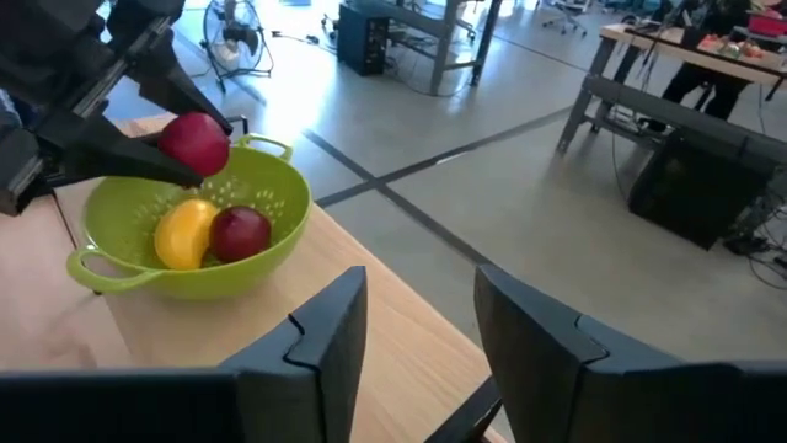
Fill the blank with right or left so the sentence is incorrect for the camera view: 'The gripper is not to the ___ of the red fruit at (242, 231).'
right
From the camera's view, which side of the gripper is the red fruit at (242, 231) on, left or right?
left
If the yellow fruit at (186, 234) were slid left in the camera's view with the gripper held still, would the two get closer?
no
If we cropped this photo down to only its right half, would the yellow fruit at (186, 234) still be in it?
no
